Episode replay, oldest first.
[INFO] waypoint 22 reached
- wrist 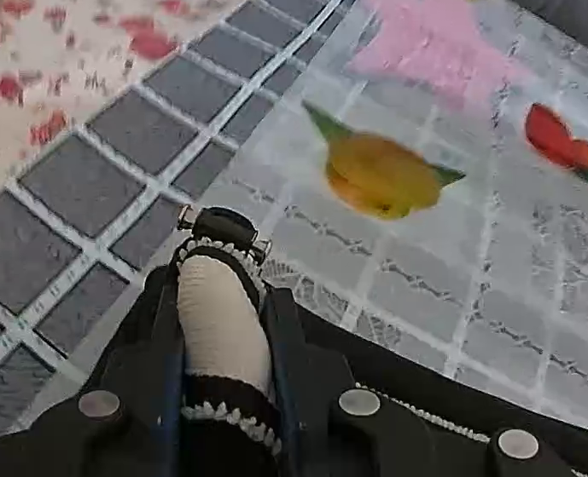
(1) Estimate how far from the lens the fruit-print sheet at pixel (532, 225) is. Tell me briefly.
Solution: About 24.3 cm from the camera.
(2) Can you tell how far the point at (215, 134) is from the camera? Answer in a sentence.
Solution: The point at (215, 134) sits about 21.5 cm away.
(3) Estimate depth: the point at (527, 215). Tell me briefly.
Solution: Close to 24.8 cm.
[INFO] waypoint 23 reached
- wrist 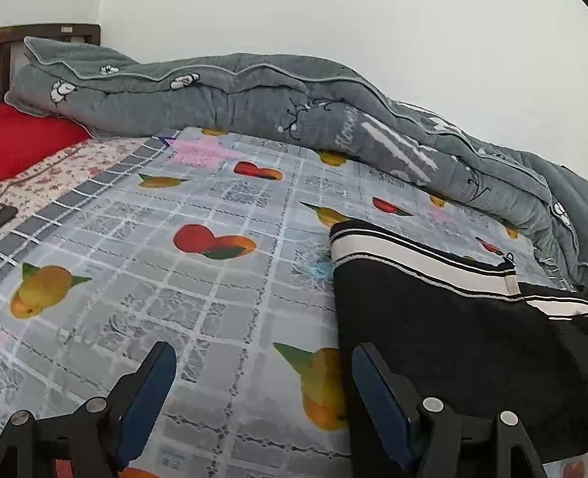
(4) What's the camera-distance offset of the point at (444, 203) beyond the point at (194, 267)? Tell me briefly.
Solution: Looks like 33.1 cm.
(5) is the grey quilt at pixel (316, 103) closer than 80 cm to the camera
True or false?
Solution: true
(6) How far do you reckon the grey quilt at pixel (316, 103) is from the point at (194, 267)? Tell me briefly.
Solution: 48.2 cm or so.
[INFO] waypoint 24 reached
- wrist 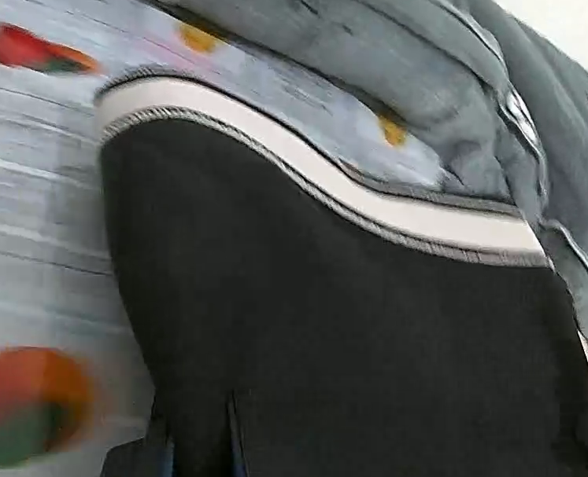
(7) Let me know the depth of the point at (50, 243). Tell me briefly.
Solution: Close to 18.0 cm.
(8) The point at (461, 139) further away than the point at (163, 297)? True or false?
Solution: true
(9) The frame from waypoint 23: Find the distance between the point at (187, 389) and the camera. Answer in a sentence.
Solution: It's 14.9 cm away.
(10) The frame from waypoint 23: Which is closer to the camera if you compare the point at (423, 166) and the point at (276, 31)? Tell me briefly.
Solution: Closer: the point at (423, 166)
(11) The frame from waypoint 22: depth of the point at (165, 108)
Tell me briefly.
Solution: 21.6 cm.
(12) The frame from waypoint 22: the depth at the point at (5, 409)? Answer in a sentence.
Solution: I'd estimate 12.3 cm.
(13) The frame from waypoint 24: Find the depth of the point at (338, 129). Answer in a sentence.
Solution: Its depth is about 47.6 cm.
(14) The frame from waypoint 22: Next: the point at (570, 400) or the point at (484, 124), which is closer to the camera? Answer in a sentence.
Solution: That would be the point at (570, 400).
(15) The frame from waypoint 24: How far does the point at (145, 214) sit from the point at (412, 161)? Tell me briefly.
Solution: Around 43.4 cm, point to point.
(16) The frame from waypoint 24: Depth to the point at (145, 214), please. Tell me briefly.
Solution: Around 15.2 cm.
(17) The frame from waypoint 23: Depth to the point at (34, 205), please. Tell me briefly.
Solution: 26.6 cm from the camera.
